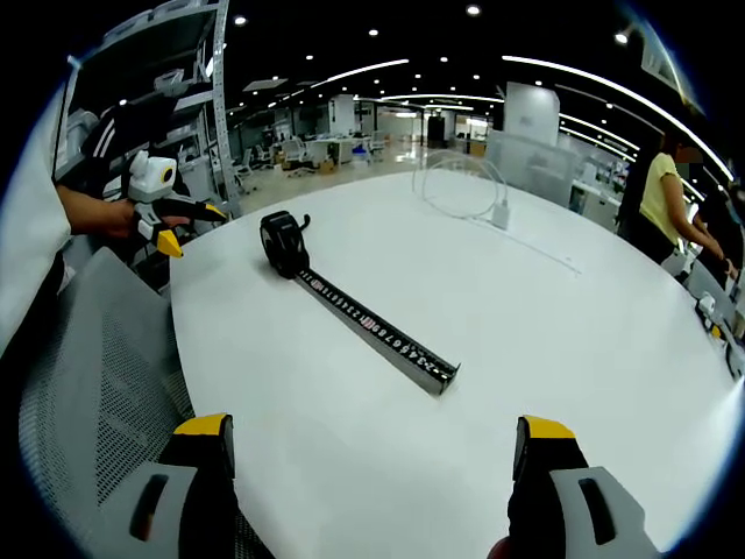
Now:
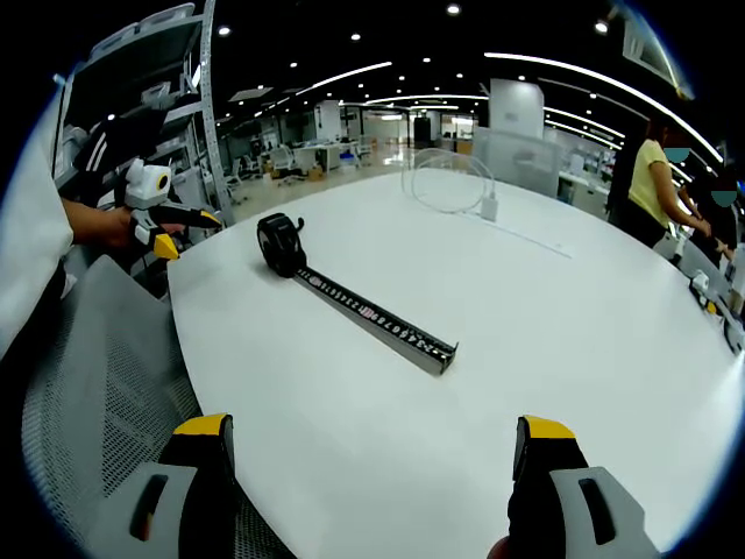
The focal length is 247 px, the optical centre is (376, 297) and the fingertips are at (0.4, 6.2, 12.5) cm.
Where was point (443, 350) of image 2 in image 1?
[444, 370]
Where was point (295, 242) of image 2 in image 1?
[298, 242]
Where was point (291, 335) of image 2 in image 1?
[289, 341]
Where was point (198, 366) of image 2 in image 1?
[194, 365]
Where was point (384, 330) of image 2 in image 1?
[385, 343]
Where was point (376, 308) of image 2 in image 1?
[378, 319]
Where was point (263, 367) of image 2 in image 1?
[259, 372]
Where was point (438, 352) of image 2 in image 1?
[438, 371]
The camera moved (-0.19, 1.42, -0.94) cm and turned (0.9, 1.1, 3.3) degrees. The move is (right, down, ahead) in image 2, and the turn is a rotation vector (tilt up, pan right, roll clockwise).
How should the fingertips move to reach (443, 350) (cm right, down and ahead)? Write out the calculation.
In image 1: (444, 370)
Lens distortion: too large to triangulate
Depth ≈ 20.9 cm
Right of the camera ≈ 5.9 cm
Down from the camera ≈ 4.7 cm
From the fingertips = (right, down, depth) - fingertips = (5.9, 4.7, 20.9) - (0.4, 6.2, 12.5) = (5.5, -1.5, 8.4) cm
Would the fingertips close on that exact spot? no
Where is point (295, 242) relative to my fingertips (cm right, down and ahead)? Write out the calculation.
In image 1: (298, 242)
Lens distortion: small
Corrected for the turn = (298, 242) rotated by (-0.9, -1.1, -3.3) degrees = (290, 250)
Parallax in y = 250 - 242 = 8 px, too small to triangulate
Depth ≈ 32.6 cm
Right of the camera ≈ -11.3 cm
Down from the camera ≈ -7.6 cm
From the fingertips = (right, down, depth) - fingertips = (-11.3, -7.6, 32.6) - (0.4, 6.2, 12.5) = (-11.7, -13.8, 20.1) cm
Would the fingertips close on that exact spot? no
